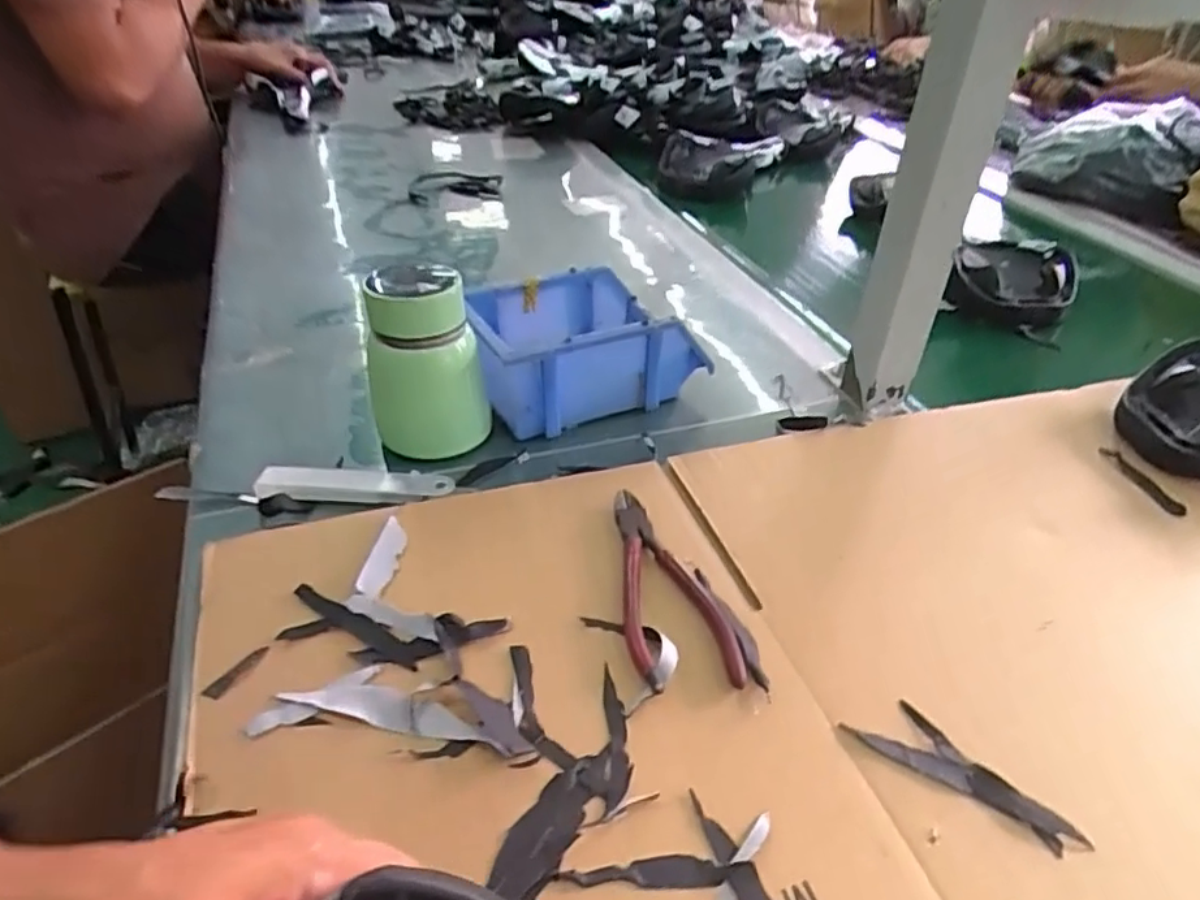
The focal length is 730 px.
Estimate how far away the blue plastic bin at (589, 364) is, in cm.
59.2
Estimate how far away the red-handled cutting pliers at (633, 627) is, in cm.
42.2
